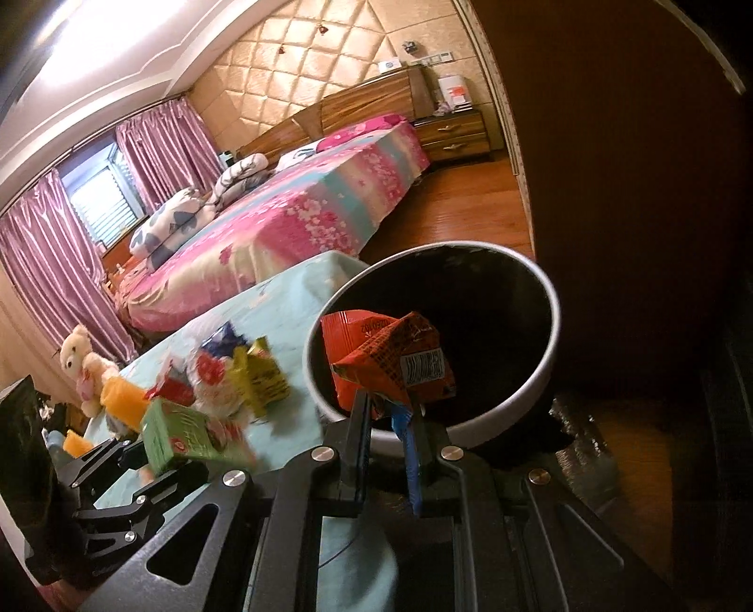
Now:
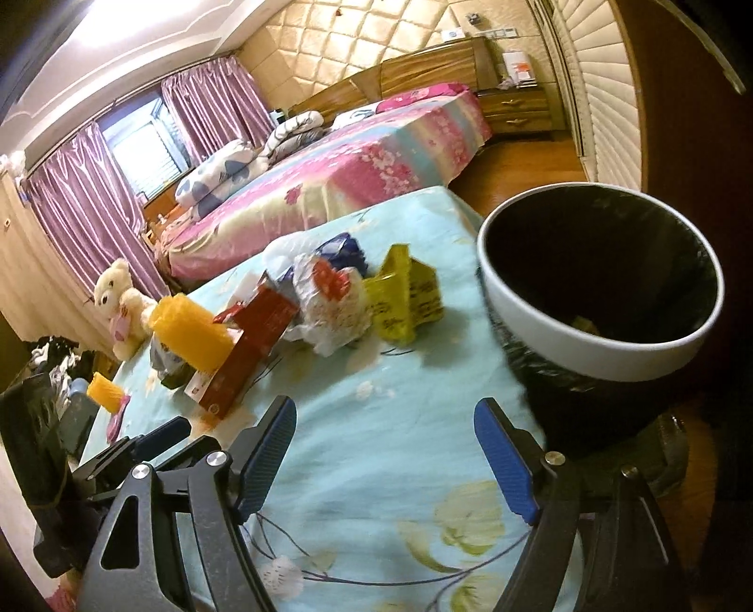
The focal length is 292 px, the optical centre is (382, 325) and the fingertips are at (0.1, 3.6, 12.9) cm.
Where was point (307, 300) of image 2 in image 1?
[195, 385]
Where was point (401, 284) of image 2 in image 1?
[245, 376]
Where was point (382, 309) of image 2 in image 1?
[241, 392]
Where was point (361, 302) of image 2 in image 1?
[233, 385]
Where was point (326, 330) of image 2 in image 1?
[210, 407]
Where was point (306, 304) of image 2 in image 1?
[195, 388]
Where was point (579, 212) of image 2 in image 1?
[433, 272]
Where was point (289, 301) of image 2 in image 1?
[186, 385]
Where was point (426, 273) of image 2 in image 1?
[266, 365]
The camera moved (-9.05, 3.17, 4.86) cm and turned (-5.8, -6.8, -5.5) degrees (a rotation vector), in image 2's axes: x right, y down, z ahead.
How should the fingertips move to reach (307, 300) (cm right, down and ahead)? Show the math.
Same point in image 1: (195, 385)
Lens distortion: too large to triangulate
Depth ≈ 18.0 cm
Right of the camera ≈ -4.8 cm
Down from the camera ≈ -1.6 cm
Offset = (right, down, depth) − fingertips = (-4.8, -1.6, 18.0) − (0.1, 3.6, 12.9) = (-4.9, -5.2, 5.1) cm
Would closing now pinch that exact spot? no
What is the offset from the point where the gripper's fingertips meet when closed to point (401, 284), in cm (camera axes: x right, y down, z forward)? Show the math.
Same point in image 1: (245, 376)
Lens distortion: too large to triangulate
Depth ≈ 16.1 cm
Right of the camera = (x − centre x) × depth ÷ focal length = (401 − 382) × 16.1 ÷ 292 = 1.0 cm
Down from the camera = (y − centre y) × depth ÷ focal length = (284 − 325) × 16.1 ÷ 292 = -2.3 cm
Offset = (right, down, depth) − fingertips = (1.0, -2.3, 16.1) − (0.1, 3.6, 12.9) = (0.9, -5.9, 3.2) cm
Would closing now pinch that exact spot? no
